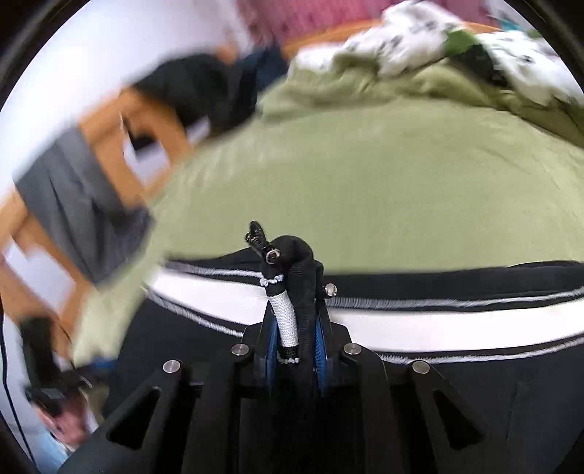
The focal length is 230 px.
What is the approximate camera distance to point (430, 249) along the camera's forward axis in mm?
180

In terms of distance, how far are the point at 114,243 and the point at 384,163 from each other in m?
0.635

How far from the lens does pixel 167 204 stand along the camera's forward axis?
49.9cm

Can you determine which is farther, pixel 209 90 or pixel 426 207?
pixel 209 90

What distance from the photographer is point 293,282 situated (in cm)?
10.0

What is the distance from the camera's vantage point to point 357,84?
1.491 ft

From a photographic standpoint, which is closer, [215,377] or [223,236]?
[215,377]

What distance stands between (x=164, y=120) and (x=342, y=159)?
0.673 metres

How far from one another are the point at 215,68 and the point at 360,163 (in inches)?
26.74

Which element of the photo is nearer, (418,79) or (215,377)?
(215,377)

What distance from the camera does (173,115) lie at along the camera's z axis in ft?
2.032

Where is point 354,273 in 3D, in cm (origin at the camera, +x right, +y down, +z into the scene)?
(5.1, 2.2, 19.4)

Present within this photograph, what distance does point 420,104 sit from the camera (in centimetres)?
38.5

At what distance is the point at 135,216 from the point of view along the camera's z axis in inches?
18.63

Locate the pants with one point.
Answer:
(438, 328)

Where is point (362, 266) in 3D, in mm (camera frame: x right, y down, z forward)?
(60, 16, 196)

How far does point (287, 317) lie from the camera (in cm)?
9.2
